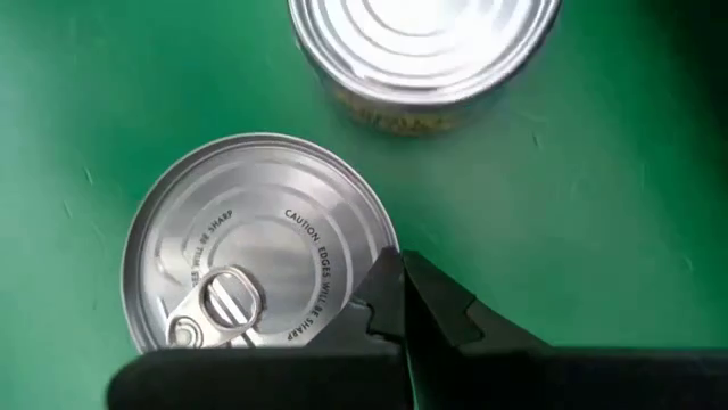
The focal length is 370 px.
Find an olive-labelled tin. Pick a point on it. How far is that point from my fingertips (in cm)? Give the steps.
Where the fingertips would meet: at (398, 267), depth ≈ 10.9 cm
Olive-labelled tin: at (262, 214), depth ≈ 11.0 cm
Forward = object depth - fingertip depth = 11.0 - 10.9 = 0.1 cm
Right of the fingertips ≈ -4.0 cm
Down from the fingertips ≈ -1.5 cm
Straight-line distance = sqrt(forward^2 + right^2 + down^2) = sqrt(0.1^2 + (-4.0)^2 + (-1.5)^2) = 4.3 cm
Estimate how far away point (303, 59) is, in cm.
13.3
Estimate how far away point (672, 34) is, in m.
0.12
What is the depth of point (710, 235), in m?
0.12
